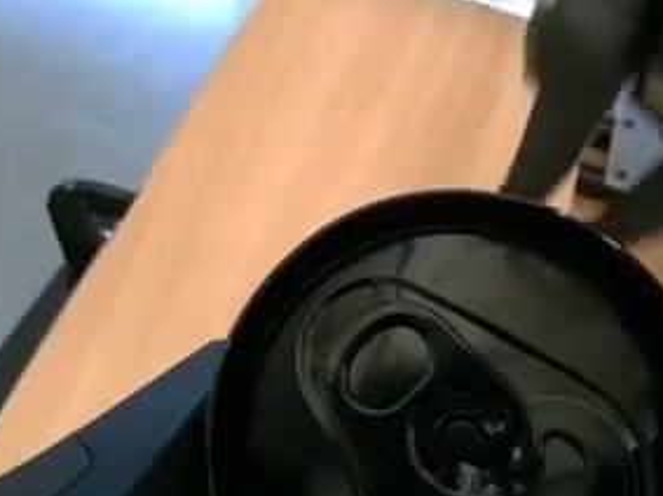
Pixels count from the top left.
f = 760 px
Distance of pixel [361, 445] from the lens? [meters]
Approx. 0.089 meters.
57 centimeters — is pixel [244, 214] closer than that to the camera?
Yep.
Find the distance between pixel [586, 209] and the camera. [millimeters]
Approx. 557 millimeters.
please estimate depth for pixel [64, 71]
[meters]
Approx. 1.775 meters.
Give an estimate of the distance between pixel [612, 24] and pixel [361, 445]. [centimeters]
Approx. 14.6 centimeters.
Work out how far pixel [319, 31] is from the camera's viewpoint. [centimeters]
Approx. 42.5 centimeters.
